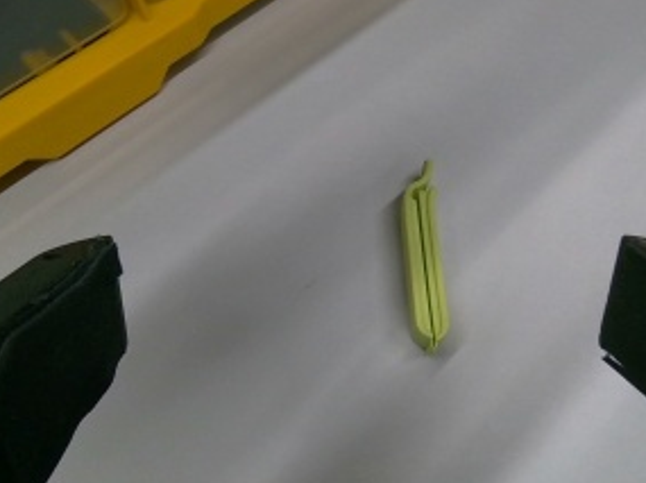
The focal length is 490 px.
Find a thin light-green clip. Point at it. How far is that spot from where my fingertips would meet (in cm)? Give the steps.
Where the fingertips would meet: pixel (372, 260), depth ≈ 11.2 cm
Thin light-green clip: pixel (420, 223), depth ≈ 16.6 cm
Ahead = object depth - fingertip depth = 16.6 - 11.2 = 5.4 cm
Right of the fingertips ≈ 2.1 cm
Down from the fingertips ≈ -1.2 cm
Total distance = √(ahead² + right² + down²) = √(5.4² + 2.1² + (-1.2)²) = 5.9 cm
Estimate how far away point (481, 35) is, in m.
0.216
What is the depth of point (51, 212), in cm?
17.9
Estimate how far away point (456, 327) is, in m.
0.159
